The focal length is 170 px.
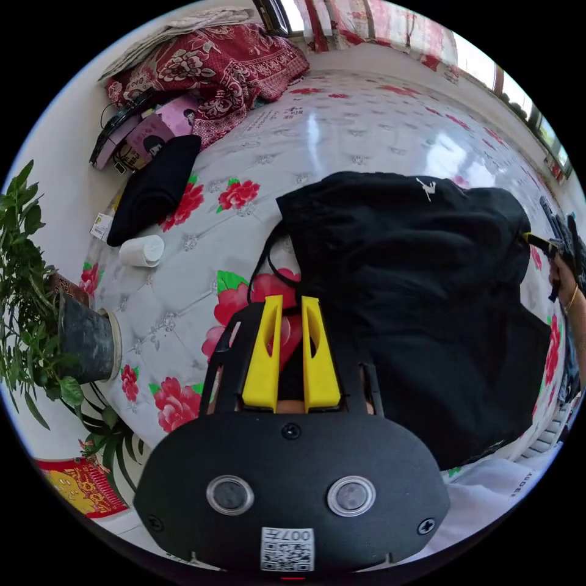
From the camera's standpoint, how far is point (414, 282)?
151 mm

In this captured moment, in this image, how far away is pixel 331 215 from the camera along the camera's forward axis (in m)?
0.190

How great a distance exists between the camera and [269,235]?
228 mm

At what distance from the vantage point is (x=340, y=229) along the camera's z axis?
0.182 metres

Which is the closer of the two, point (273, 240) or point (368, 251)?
point (368, 251)

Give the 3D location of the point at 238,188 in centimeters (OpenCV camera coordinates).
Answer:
(-10.1, -19.9, 26.7)

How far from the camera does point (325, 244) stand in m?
0.187

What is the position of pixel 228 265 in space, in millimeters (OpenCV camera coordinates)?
(-94, -47, 231)

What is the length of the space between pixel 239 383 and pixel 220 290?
0.184 metres

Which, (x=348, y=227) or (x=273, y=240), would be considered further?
(x=273, y=240)

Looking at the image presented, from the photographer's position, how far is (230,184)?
0.899 feet

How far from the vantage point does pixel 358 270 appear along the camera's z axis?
0.160 metres

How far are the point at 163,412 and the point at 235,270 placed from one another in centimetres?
27.3

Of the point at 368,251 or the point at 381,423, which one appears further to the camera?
the point at 368,251

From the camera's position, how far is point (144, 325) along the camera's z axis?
0.240 metres

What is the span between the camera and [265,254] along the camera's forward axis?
0.223 metres

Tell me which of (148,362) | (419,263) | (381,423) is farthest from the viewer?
(148,362)

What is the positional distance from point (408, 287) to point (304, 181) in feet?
0.753

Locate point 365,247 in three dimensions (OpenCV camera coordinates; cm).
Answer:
(7.2, -5.1, 16.0)

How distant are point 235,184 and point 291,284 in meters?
0.235

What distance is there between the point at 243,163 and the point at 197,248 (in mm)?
210

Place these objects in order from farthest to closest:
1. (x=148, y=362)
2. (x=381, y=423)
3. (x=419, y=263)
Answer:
(x=148, y=362)
(x=419, y=263)
(x=381, y=423)

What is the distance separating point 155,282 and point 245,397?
0.313m
